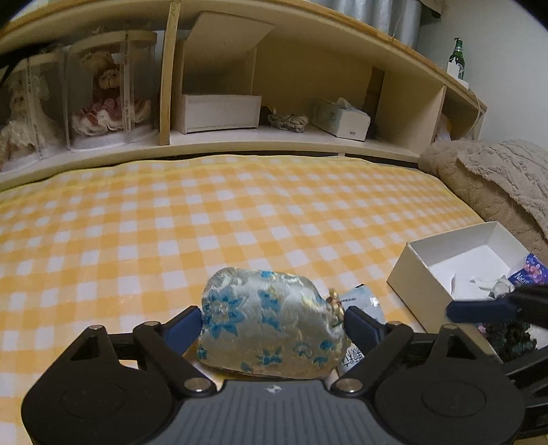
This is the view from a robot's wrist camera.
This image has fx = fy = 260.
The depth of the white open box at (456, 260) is thirty centimetres.
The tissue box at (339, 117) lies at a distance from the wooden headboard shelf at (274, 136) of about twenty centimetres.
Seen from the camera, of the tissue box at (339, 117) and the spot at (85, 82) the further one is the tissue box at (339, 117).
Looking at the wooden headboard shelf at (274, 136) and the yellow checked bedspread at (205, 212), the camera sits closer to the yellow checked bedspread.
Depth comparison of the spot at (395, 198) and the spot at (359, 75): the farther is the spot at (359, 75).
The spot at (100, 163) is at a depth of thirty-four centimetres.
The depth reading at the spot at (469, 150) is fifty centimetres.
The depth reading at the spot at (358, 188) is forty-one centimetres.
